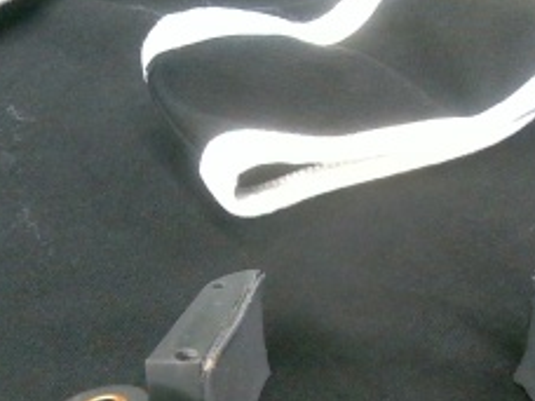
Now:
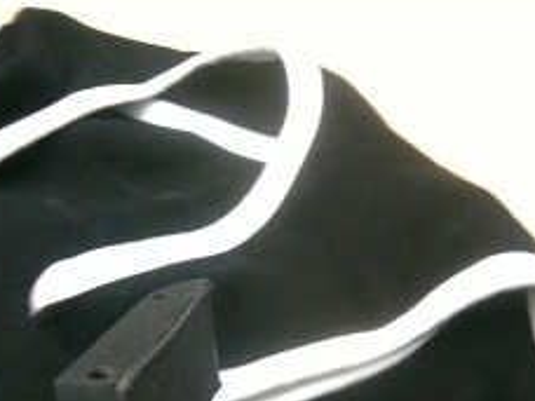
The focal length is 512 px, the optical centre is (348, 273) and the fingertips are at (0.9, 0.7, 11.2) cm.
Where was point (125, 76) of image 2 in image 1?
out of view
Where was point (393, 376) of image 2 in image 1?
[493, 153]
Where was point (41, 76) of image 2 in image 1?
out of view
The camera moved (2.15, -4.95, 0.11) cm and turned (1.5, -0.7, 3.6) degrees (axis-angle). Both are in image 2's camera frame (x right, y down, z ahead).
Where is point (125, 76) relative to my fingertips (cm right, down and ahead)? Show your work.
In image 1: out of view, so can't triangulate
Estimated depth: about 19.8 cm
Right of the camera = (x - centre x) * depth / focal length = (125 - 348) * 19.8 / 512 = -8.6 cm
Down from the camera = (y - centre y) * depth / focal length = (76 - 273) * 19.8 / 512 = -7.6 cm
Offset = (right, down, depth) - fingertips = (-8.6, -7.6, 19.8) - (0.9, 0.7, 11.2) = (-9.5, -8.3, 8.6) cm
Between the fingers? no
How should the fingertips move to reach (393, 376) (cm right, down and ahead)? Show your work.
In image 1: (493, 153)
Lens distortion: small
Without the rotation = (493, 153) rotated by (-1.5, 0.7, -3.6) degrees = (491, 158)
Parallax in y = 158 - 376 = -218 px
Pixels from centre = 158 - 273 = -115 px
Depth = (focal length * move down - pixels from centre * move ahead) / parallax = (512 * (-4.95) - (-115) * 0.11) / (-218) = (-2534.4 - (-12.65)) / (-218) = -2521.75 / (-218) = 11.6 cm
Right of the camera = (x - centre x) * depth / focal length = (393 - 348) * 11.6 / 512 = 1.0 cm
Down from the camera = (y - centre y) * depth / focal length = (376 - 273) * 11.6 / 512 = 2.3 cm
Offset = (right, down, depth) - fingertips = (1.0, 2.3, 11.6) - (0.9, 0.7, 11.2) = (0.1, 1.6, 0.4) cm
Between the fingers? maybe
